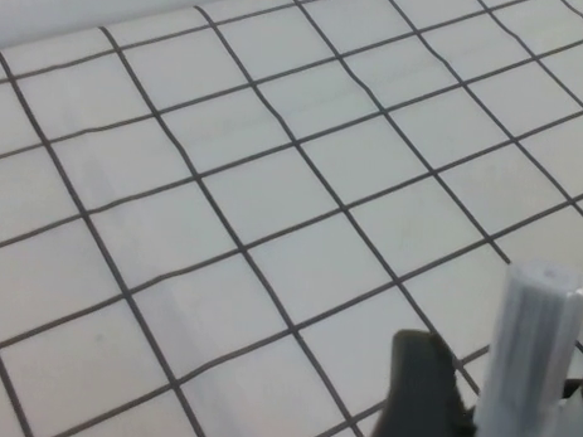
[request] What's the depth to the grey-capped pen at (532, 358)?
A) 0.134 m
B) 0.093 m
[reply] A)
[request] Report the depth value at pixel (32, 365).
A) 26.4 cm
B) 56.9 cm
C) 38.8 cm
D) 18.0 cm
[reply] A)
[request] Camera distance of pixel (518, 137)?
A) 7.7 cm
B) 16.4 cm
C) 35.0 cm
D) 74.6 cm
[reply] C)
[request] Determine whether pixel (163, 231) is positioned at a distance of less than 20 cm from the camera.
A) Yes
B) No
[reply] B)
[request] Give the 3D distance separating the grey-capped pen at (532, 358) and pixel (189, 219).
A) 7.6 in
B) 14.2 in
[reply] A)
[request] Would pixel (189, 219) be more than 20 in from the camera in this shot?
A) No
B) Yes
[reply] A)
